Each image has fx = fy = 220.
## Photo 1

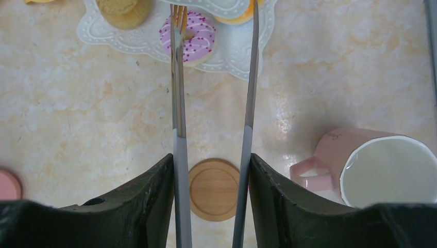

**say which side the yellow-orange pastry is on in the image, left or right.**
Left.

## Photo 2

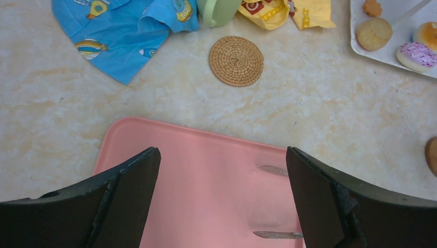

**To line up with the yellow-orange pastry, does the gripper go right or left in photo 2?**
Right.

